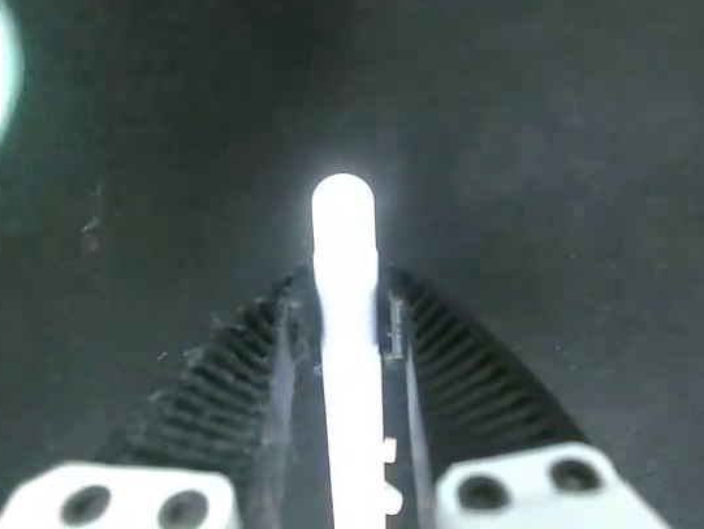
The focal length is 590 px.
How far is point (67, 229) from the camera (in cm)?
14.1
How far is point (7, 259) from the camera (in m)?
0.14
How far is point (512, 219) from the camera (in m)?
0.14
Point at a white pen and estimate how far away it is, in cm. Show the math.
Pixel: (342, 231)
Edges: (322, 354), (378, 349)
Span in the image = √((378 − 322)² + (354 − 349)²) = 56 px
Real span ≈ 1.2 cm
Depth = focal length × real span ÷ span in the image = 590 × 1.2 ÷ 56 = 12.6 cm
